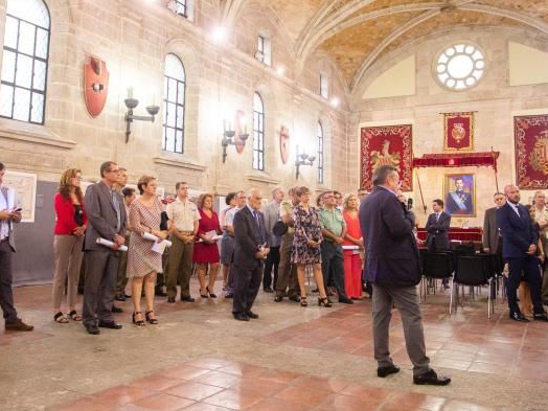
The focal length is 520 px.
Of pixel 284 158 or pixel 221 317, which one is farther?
pixel 284 158

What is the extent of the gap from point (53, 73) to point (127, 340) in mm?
6224

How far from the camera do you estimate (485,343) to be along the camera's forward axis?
16.1ft

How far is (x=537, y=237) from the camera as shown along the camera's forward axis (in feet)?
20.7

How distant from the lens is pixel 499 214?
241 inches

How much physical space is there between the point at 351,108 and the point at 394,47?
2.89 meters

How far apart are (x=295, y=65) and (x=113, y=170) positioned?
12473mm

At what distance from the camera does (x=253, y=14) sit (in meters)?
14.7

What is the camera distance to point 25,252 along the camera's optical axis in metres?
8.43

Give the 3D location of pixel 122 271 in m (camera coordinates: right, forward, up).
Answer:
(-2.09, 7.28, -0.90)

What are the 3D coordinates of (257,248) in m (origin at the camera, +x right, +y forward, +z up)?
(-0.18, 5.98, -0.48)

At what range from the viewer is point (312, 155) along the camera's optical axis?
17837 millimetres

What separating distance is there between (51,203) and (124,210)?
12.9 feet

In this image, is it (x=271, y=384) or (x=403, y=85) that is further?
(x=403, y=85)

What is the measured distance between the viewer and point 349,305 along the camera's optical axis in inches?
281

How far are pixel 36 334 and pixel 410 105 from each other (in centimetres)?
1744

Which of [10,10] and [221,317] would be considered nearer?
[221,317]

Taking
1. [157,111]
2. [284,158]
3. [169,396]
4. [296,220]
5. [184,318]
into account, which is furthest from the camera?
[284,158]

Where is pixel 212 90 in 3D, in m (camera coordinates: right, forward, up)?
(-1.53, 12.94, 2.90)

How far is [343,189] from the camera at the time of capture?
67.9 feet

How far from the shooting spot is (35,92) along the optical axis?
356 inches

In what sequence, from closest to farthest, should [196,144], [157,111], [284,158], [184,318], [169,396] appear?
1. [169,396]
2. [184,318]
3. [157,111]
4. [196,144]
5. [284,158]

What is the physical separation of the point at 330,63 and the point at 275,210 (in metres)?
12.8
